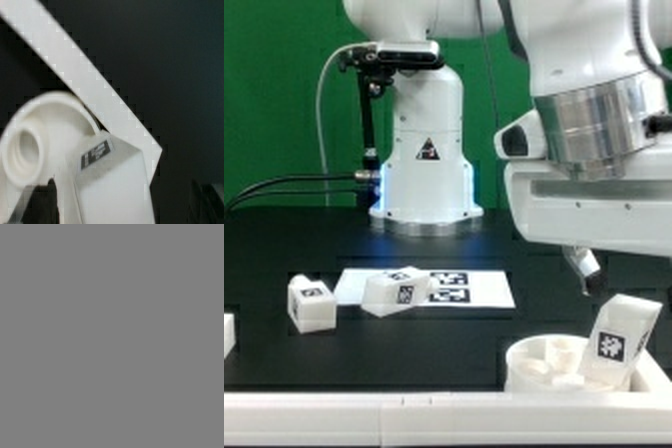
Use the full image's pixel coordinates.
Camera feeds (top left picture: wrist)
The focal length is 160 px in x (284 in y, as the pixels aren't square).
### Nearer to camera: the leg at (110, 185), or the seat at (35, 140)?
the leg

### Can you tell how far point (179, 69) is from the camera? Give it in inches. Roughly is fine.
7 in

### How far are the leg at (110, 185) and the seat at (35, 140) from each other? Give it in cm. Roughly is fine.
10 cm

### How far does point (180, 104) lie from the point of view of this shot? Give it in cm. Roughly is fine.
19 cm

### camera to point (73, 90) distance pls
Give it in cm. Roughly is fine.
14 cm

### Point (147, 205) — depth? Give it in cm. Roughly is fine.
9 cm

